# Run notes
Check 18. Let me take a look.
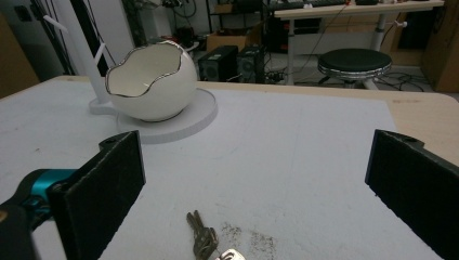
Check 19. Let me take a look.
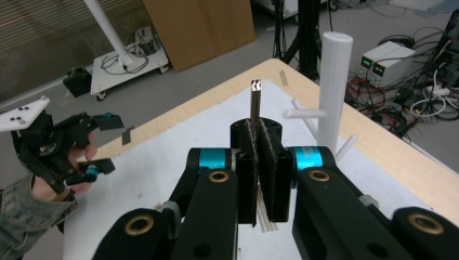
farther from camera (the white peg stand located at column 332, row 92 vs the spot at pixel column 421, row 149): the spot at pixel column 421, row 149
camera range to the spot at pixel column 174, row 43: 1.82 m
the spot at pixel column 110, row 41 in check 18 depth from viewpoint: 1.80 m
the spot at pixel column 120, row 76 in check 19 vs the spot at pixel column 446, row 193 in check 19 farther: the spot at pixel column 120, row 76 in check 19
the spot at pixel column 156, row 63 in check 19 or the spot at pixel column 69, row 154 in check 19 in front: the spot at pixel column 69, row 154 in check 19
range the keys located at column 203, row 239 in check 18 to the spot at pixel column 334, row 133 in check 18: 0.23 m
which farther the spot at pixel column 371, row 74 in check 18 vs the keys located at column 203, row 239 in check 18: the spot at pixel column 371, row 74 in check 18
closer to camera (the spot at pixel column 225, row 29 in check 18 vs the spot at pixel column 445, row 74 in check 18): the spot at pixel column 445, row 74 in check 18
